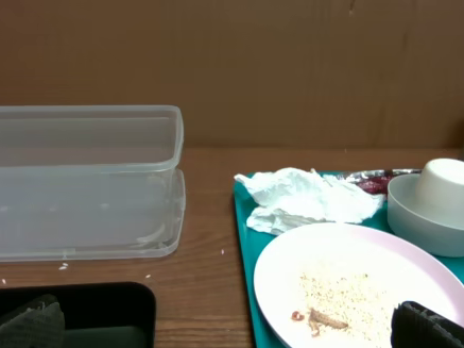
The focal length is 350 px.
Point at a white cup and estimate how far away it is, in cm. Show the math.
Position in the image: (453, 181)
Edges: (439, 223), (459, 160)
Apparent size = √((459 - 439)² + (223 - 160)²) = 66 px
Real size ≈ 6.9 cm
Distance = focal length · real size / apparent size = 350 · 6.9 / 66 = 36.6 cm
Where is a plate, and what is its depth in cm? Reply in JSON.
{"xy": [415, 278], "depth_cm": 32.5}
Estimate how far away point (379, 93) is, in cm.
58.9
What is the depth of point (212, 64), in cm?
55.2
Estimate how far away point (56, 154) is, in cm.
48.3
